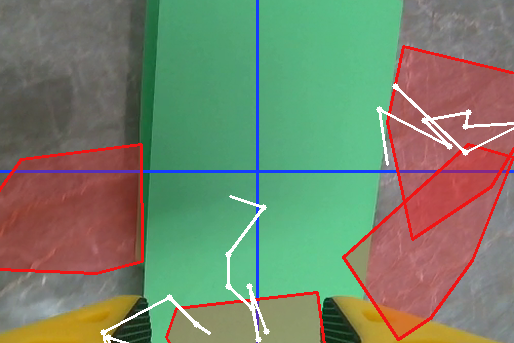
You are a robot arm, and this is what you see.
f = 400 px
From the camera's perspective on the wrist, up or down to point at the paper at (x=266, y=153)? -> In the picture, up.
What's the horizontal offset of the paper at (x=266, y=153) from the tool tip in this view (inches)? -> Maybe 0.4 inches right.
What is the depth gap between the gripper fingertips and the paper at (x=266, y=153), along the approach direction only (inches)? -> Looks like 2.1 inches.
